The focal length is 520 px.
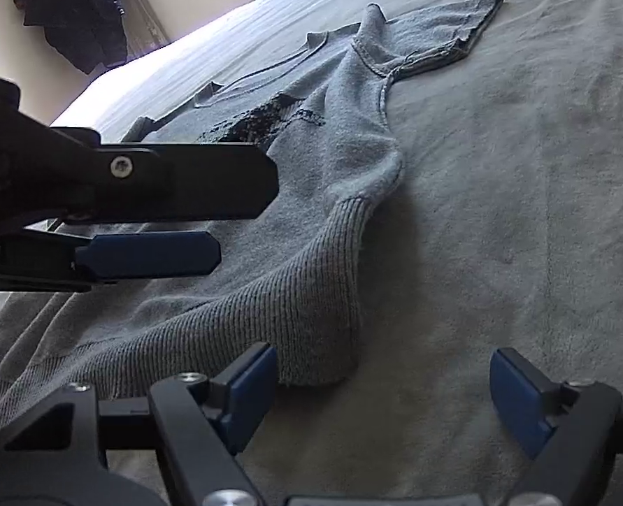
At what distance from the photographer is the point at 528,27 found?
13.98 inches

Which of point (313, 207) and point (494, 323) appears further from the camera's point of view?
point (313, 207)

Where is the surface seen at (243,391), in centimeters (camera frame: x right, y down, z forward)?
(-1.5, 2.9, 10.8)

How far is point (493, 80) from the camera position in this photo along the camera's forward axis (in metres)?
0.297

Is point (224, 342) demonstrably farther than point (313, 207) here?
No

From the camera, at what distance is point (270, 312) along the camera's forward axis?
0.164m

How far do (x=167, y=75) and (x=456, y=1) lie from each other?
74.3 cm

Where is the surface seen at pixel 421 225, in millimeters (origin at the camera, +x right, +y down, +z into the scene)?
(48, -12, 225)

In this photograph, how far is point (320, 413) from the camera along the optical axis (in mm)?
173

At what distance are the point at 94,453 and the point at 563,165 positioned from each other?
0.679 ft

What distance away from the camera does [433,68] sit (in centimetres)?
37.4

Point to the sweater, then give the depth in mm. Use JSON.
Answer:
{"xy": [309, 157], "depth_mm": 324}

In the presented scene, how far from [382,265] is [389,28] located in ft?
1.243

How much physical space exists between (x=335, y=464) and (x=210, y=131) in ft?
1.342

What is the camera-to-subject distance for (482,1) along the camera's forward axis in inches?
16.90

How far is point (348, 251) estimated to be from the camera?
0.540 feet

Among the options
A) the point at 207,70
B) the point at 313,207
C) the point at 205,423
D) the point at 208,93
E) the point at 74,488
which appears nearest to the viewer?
the point at 74,488

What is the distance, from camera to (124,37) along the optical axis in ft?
7.676
